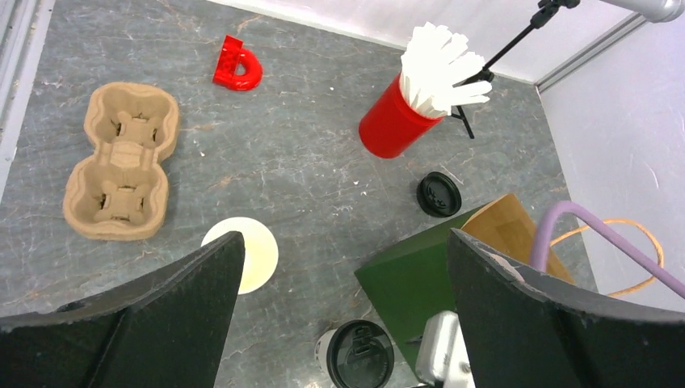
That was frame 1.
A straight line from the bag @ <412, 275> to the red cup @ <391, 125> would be 0.274 m long.
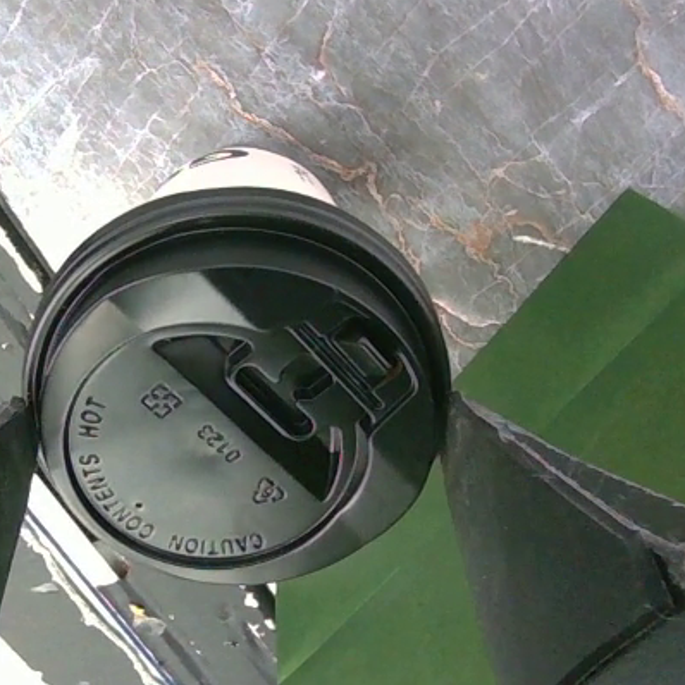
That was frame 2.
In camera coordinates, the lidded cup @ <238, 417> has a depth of 0.141 m.
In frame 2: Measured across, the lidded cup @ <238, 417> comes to 0.083 m.
